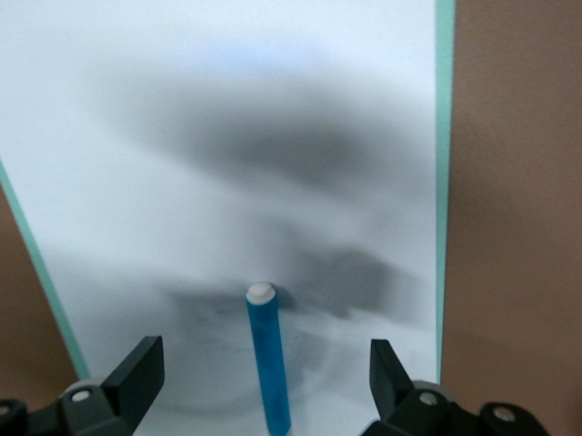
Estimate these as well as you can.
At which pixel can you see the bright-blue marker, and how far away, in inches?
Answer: (267, 359), 7.6 inches
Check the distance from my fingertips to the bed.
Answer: I can't see the bed here.
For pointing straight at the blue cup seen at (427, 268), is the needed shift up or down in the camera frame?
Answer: I'd need a view that shows the blue cup, and this one doesn't.
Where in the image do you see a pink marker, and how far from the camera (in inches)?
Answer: I can't answer that: there isn't a pink marker in the photo.
